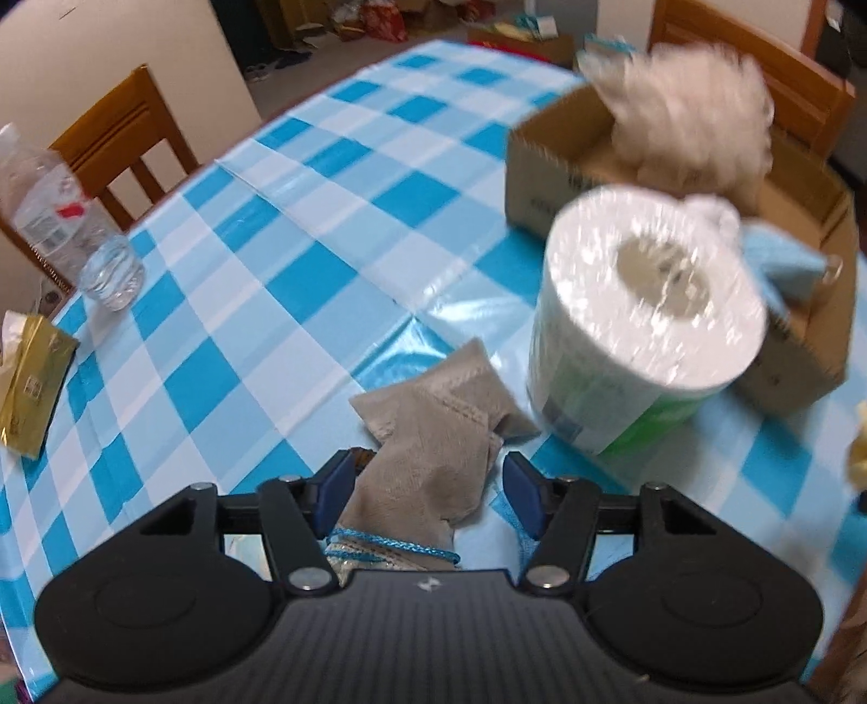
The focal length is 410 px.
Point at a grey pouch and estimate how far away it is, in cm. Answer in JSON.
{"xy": [434, 450], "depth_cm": 18.8}
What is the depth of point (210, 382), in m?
0.253
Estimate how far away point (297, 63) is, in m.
2.278
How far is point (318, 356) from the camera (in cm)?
25.0
